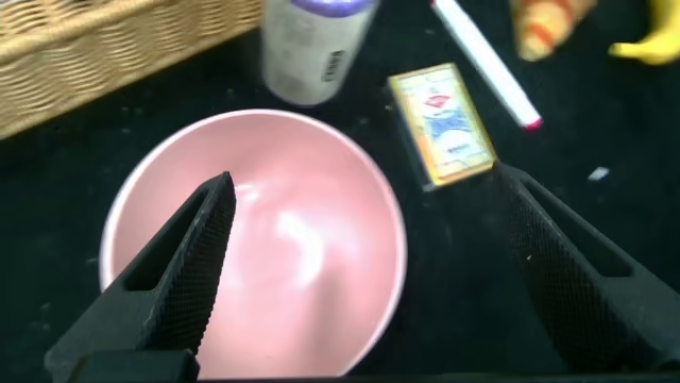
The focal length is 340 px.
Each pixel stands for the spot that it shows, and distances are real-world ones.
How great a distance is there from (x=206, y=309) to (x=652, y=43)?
48.0 centimetres

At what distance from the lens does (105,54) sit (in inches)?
8.47

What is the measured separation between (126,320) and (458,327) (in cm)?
24.4

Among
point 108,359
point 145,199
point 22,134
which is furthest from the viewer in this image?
point 22,134

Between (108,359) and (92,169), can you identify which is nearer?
(108,359)

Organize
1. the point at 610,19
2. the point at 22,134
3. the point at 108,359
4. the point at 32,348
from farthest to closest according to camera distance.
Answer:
the point at 610,19, the point at 22,134, the point at 32,348, the point at 108,359

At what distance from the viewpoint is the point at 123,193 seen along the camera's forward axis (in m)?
0.167

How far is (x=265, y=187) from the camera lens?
239 mm

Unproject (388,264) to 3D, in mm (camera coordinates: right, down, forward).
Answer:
(31, 42, 194)

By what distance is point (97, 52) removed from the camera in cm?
20.9

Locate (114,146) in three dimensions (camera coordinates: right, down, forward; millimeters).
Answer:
(-153, -31, 239)

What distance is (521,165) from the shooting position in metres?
0.303

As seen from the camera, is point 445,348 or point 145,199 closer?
point 145,199

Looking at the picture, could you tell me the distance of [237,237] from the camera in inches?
9.22

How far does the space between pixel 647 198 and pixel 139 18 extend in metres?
0.450

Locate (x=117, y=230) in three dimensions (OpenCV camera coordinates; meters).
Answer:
(-0.103, 0.019, 0.162)

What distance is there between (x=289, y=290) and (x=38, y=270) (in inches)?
6.15

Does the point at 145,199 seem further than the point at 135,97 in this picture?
No

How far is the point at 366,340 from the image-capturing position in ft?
0.575

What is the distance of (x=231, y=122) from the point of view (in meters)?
0.189

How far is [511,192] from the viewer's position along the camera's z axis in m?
0.102

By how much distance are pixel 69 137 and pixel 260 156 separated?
137 millimetres

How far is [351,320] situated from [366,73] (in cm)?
20.0
